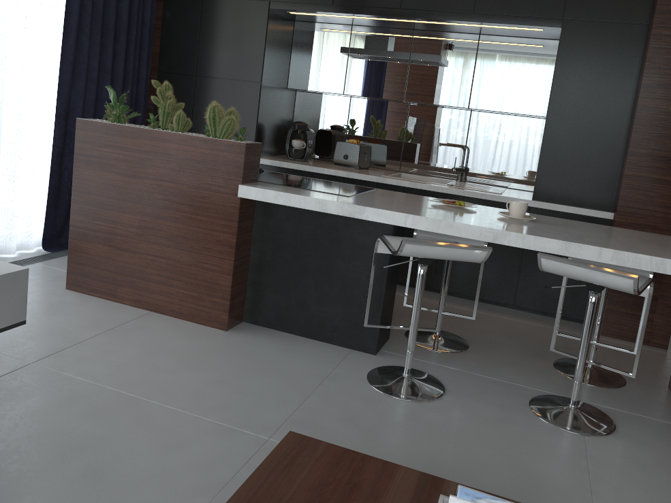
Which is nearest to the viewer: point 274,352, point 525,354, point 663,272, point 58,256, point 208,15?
point 663,272

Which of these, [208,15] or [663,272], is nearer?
[663,272]

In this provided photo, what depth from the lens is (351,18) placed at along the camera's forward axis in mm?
4321

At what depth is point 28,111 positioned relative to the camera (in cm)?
380

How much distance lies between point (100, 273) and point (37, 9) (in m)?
1.78

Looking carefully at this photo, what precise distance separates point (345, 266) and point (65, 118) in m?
2.32

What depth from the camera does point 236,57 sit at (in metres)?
4.47

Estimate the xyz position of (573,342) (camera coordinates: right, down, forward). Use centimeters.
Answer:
(141, 53, 364)

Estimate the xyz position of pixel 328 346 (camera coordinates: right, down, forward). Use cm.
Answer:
(-4, 48, 308)

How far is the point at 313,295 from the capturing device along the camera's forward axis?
10.2 ft

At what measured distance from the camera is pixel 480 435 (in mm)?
2396

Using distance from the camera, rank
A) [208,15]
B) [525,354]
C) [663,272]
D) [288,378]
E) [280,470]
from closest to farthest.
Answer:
[280,470] < [663,272] < [288,378] < [525,354] < [208,15]

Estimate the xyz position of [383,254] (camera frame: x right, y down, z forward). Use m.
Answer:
(0.23, 0.01, 2.94)

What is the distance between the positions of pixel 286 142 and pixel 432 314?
1815 mm

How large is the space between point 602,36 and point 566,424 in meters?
2.41

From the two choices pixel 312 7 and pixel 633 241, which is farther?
pixel 312 7

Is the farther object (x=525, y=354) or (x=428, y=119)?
(x=428, y=119)

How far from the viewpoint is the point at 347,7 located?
4.12 meters

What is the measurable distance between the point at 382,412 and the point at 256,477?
1.17 m

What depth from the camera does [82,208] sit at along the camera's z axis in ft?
10.8

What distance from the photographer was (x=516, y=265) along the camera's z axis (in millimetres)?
4056

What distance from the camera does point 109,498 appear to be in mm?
1769

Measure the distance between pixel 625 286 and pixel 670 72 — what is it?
6.11 feet
